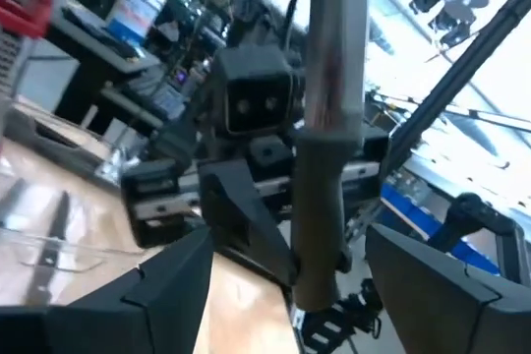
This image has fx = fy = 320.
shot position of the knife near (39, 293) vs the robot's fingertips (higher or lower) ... lower
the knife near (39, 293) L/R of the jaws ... left
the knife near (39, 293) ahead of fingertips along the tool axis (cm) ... 14.7
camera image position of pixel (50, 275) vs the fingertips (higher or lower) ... lower
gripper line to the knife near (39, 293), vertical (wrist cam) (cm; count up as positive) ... -14.7
